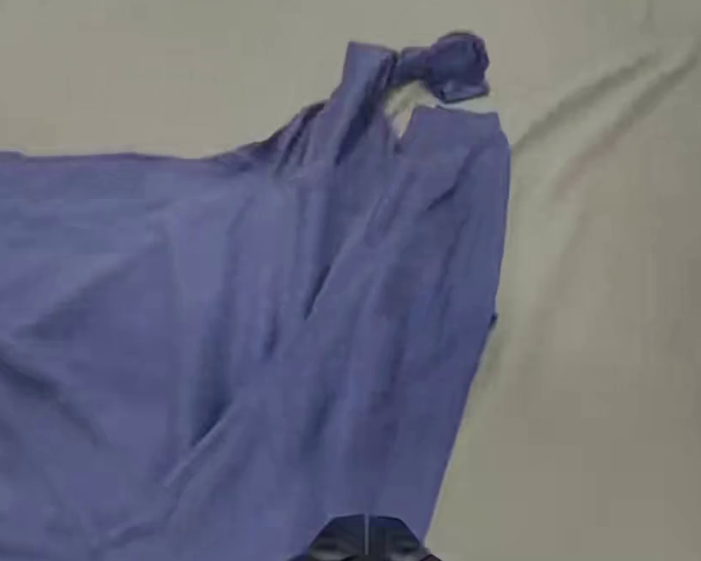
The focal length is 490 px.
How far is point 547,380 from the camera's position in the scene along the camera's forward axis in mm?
275

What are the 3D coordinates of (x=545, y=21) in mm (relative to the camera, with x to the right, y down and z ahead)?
(275, -376, 601)

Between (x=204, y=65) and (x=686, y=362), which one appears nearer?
(x=686, y=362)

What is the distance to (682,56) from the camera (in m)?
0.574

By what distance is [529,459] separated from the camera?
0.246m

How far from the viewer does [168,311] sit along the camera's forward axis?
307 mm

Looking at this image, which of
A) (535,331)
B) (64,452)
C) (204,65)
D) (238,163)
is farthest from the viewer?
(204,65)

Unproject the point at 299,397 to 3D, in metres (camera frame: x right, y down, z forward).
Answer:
(-0.029, 0.066, 0.267)

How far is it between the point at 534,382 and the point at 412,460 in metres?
0.089

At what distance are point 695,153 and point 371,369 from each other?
1.398 feet

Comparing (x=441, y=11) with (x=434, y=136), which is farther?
(x=441, y=11)

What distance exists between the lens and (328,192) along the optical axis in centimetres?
35.7

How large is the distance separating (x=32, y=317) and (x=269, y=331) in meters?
0.183

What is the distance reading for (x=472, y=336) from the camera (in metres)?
0.294

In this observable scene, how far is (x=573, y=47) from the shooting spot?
553 mm

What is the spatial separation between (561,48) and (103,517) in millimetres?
675

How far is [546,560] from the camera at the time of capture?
0.211 meters

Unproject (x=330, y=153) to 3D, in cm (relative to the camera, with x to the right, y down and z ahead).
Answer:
(-1.7, -10.2, 38.1)

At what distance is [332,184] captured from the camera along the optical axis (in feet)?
1.193

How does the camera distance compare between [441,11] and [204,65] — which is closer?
[204,65]

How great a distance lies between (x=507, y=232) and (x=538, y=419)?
0.146m

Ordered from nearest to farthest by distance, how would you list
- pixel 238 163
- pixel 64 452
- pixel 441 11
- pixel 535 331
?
pixel 64 452, pixel 535 331, pixel 238 163, pixel 441 11
